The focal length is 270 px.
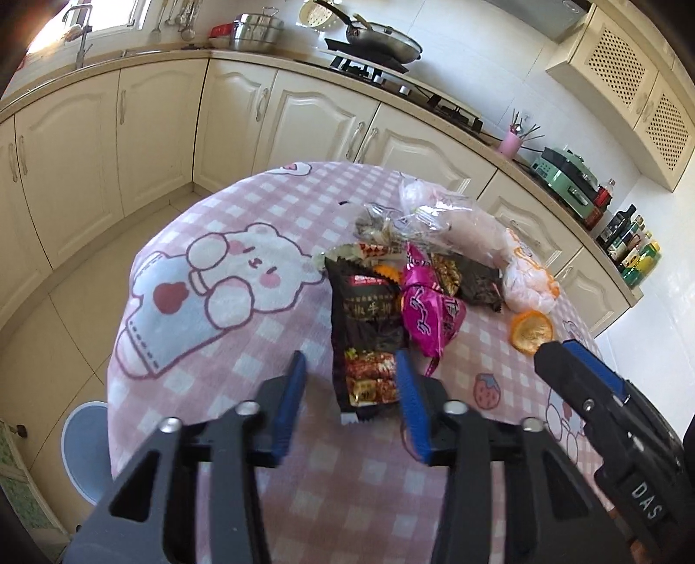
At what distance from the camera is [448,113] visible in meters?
0.822

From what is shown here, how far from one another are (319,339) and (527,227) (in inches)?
33.30

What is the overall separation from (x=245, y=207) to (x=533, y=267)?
0.869 feet

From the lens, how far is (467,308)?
0.208 metres

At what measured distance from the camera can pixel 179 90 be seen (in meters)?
0.693

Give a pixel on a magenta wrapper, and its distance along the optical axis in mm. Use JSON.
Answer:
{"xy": [428, 315], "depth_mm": 132}

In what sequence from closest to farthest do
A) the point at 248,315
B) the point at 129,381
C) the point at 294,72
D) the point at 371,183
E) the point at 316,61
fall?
the point at 129,381 < the point at 248,315 < the point at 371,183 < the point at 294,72 < the point at 316,61

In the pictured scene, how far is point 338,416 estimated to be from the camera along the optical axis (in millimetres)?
116

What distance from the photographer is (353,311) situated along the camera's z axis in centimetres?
14.2

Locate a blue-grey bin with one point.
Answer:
[84, 447]

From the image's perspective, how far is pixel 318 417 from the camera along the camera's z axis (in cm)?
11.3

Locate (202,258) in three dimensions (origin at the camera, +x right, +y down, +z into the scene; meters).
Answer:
(-0.089, -0.019, 0.143)

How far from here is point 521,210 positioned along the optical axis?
0.685m

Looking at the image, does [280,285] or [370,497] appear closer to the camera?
[370,497]

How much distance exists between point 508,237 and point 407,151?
1.976 feet

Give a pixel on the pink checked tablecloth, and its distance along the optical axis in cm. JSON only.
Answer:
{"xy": [209, 372], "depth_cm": 10.6}

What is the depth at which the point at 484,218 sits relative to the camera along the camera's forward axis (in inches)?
9.02

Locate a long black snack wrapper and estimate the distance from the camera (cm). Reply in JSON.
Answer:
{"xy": [366, 337], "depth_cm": 13.5}

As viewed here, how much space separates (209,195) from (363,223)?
130.3 centimetres

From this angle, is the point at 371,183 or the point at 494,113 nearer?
the point at 371,183

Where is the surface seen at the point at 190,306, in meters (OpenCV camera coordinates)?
(-0.083, 0.009, 0.122)
